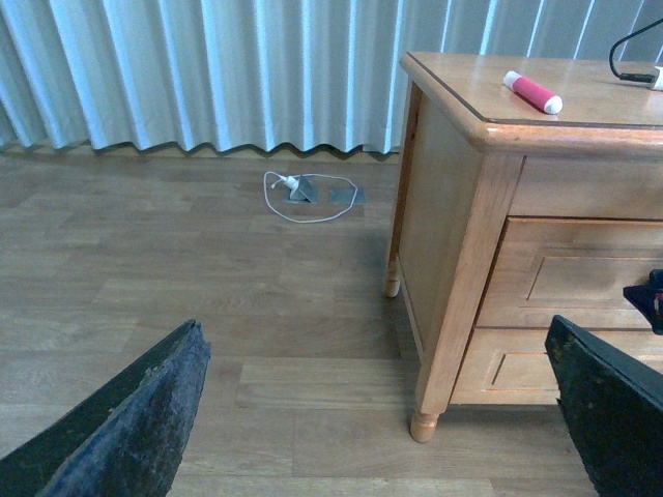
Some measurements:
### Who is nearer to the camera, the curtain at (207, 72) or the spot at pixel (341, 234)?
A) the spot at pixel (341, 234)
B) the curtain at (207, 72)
A

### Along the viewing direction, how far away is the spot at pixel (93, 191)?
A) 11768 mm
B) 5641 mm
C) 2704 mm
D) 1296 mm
D

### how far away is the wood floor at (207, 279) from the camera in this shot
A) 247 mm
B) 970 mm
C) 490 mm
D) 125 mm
B

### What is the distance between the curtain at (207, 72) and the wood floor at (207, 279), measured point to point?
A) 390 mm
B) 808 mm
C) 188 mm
B

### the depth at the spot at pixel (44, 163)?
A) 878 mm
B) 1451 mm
B

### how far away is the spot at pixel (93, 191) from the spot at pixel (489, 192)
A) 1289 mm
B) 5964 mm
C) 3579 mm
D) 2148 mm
A

